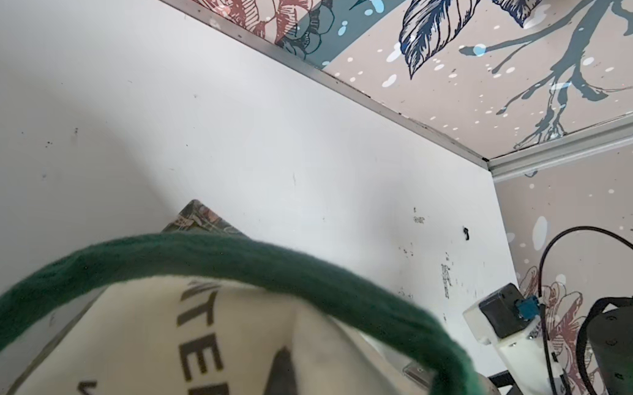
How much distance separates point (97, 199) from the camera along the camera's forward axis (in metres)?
0.294

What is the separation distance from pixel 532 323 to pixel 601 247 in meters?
0.573

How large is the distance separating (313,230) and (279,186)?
0.199ft

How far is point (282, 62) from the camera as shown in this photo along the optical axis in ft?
1.635

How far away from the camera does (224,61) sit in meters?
0.412

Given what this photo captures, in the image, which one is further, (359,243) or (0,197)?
(359,243)

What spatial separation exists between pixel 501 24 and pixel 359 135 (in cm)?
23.4

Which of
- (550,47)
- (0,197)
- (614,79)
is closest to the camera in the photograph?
(0,197)

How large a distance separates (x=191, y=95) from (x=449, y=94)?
466 millimetres

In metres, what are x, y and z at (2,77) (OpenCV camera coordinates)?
(-0.213, -0.076, 0.262)

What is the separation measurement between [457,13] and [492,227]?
0.450m

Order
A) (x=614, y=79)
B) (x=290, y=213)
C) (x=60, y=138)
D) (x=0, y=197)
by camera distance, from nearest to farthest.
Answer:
(x=0, y=197) < (x=60, y=138) < (x=290, y=213) < (x=614, y=79)

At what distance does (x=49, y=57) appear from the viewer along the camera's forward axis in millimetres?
286

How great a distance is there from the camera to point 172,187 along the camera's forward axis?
1.116 feet

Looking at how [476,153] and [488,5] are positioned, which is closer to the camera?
[488,5]

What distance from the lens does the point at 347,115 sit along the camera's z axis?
0.555 metres

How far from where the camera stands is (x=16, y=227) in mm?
256

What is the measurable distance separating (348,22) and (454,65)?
203 mm

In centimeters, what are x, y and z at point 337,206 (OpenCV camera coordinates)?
(2.4, 0.7, 49.5)

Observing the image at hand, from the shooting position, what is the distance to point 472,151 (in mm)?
899

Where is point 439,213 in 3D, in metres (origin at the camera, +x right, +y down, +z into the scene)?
(0.197, 0.018, 0.682)

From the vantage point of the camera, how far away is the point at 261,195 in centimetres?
41.2

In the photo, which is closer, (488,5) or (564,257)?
(488,5)
